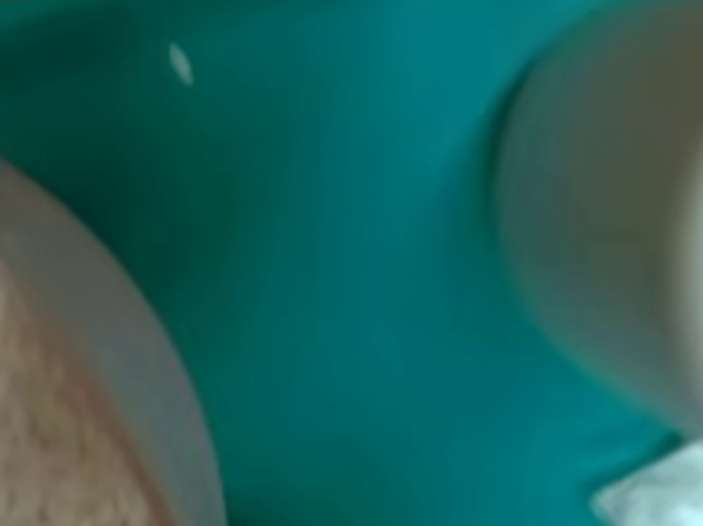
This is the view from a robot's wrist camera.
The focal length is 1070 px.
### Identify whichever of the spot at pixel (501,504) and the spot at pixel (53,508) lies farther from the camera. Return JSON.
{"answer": "spot at pixel (501,504)"}

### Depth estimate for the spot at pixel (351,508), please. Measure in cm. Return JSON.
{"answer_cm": 19.8}

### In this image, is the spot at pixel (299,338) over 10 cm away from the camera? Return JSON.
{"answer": true}

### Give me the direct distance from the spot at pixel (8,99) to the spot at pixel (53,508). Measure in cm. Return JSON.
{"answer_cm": 9.9}

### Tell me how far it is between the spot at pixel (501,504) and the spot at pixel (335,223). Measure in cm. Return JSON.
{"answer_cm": 5.9}

